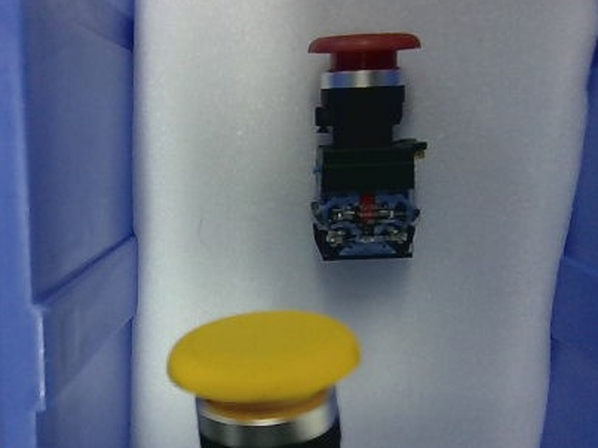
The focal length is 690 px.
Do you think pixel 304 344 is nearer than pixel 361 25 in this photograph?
Yes

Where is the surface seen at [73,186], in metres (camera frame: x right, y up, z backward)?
(-0.067, 0.011, -0.200)

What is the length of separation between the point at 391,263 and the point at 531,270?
0.055 metres

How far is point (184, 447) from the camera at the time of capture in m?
0.287

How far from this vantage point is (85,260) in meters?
0.213

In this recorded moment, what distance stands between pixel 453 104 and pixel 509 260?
0.065 m

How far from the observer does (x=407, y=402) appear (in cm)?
28.7

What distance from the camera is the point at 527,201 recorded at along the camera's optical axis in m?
0.276

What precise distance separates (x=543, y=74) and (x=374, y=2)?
6.9cm

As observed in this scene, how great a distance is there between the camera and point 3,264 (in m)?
0.167

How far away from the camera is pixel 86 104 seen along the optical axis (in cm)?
21.1

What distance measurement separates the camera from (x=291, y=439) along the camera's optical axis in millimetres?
132

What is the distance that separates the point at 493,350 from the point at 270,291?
9.3 cm

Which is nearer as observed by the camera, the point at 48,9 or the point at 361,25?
the point at 48,9

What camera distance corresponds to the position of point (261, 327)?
155 millimetres

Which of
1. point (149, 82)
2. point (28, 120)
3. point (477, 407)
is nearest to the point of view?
point (28, 120)

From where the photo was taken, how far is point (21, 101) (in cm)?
16.2

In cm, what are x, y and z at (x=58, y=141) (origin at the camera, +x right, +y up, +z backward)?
(-6.6, 2.3, -18.7)

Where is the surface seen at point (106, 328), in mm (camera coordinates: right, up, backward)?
(-67, -36, -232)

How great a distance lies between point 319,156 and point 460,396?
11.8 centimetres

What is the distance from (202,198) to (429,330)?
0.106m

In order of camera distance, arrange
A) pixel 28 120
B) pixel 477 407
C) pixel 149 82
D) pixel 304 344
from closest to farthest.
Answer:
1. pixel 304 344
2. pixel 28 120
3. pixel 149 82
4. pixel 477 407

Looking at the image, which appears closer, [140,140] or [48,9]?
[48,9]
